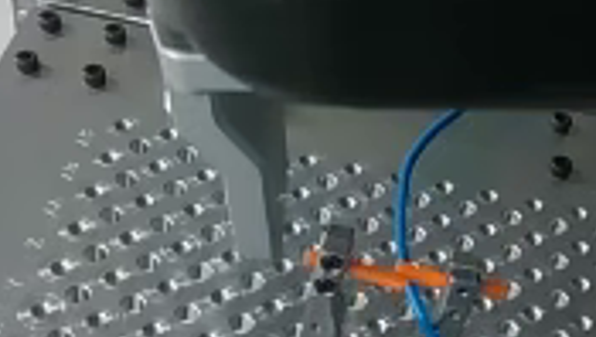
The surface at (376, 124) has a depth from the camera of 46.8 cm.
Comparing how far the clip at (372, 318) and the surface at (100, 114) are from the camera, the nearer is the clip at (372, 318).
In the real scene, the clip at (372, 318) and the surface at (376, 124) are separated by 10.9 cm, point to point.
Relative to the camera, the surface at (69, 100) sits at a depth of 45.8 cm.
